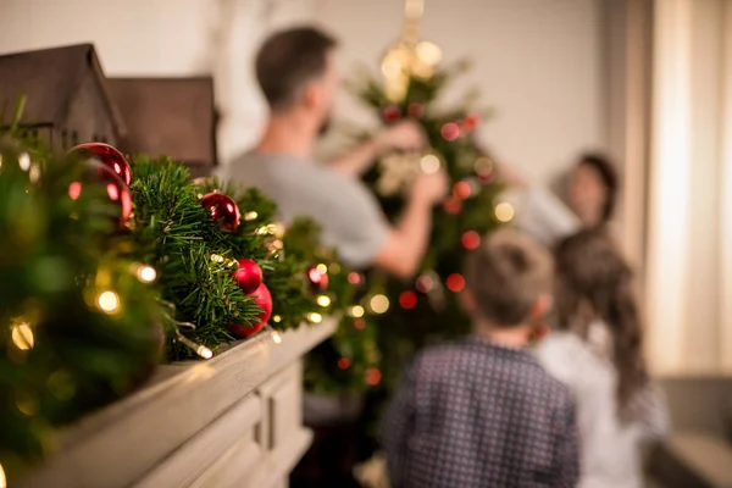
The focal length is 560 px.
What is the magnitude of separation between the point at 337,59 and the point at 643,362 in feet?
7.87

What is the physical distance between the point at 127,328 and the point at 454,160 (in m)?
2.06

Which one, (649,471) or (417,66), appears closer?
(417,66)

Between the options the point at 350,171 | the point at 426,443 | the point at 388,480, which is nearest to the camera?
the point at 426,443

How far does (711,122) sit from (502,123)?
111cm

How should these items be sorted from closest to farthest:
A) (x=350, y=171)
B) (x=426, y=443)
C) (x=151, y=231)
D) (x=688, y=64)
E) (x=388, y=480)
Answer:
(x=151, y=231)
(x=426, y=443)
(x=388, y=480)
(x=350, y=171)
(x=688, y=64)

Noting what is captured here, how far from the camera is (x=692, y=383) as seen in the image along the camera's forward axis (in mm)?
3182

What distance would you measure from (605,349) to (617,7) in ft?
7.00

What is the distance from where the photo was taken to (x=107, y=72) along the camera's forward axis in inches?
47.3

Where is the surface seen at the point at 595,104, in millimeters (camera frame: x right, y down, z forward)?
(1376, -836, 3350)

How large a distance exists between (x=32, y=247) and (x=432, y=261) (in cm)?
197

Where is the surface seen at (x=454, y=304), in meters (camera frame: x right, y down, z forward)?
(0.36, 0.25, 2.29)

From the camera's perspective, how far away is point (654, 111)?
2.94 m

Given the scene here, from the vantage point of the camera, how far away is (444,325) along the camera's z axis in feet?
7.61

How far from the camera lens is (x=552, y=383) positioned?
143cm

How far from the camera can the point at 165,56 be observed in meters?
1.57

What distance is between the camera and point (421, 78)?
228 centimetres

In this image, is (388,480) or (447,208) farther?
(447,208)

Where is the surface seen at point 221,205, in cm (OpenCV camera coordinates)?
(-16, -4, 64)

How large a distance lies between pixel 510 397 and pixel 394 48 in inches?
59.7

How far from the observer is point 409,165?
2.17 meters

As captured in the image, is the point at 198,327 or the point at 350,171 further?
the point at 350,171

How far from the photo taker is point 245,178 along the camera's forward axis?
1.49 meters
